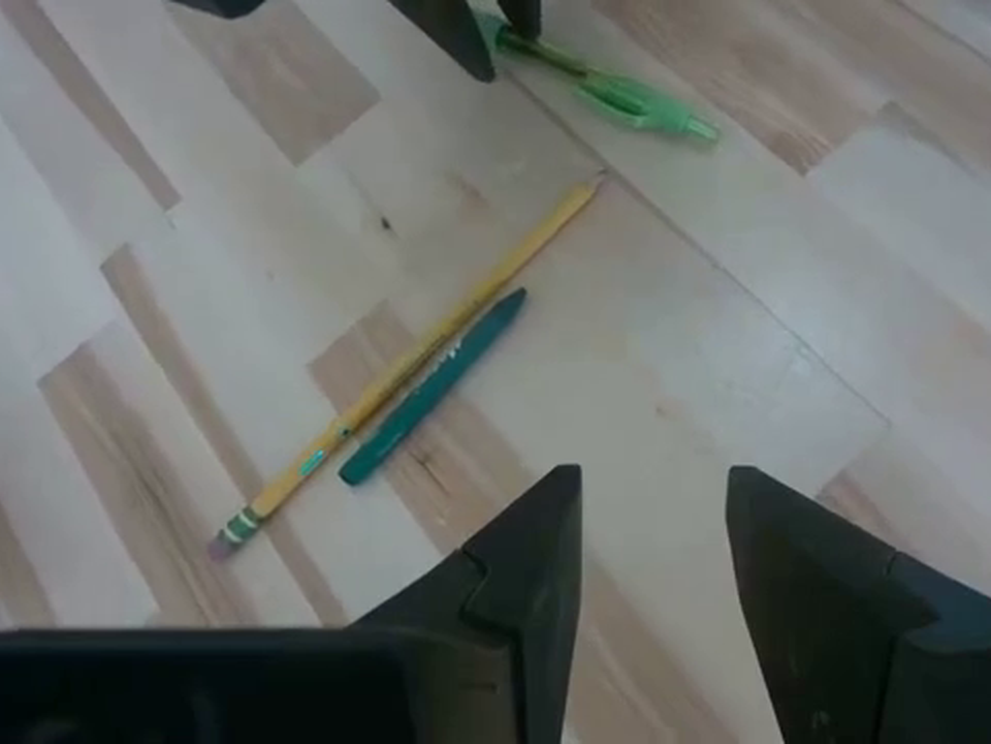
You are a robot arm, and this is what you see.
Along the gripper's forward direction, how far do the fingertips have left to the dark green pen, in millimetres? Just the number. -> 126
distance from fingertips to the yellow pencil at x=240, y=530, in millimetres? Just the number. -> 183
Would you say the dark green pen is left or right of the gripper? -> left
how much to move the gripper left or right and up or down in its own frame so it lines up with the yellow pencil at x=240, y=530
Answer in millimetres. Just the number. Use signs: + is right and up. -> (-133, -75)
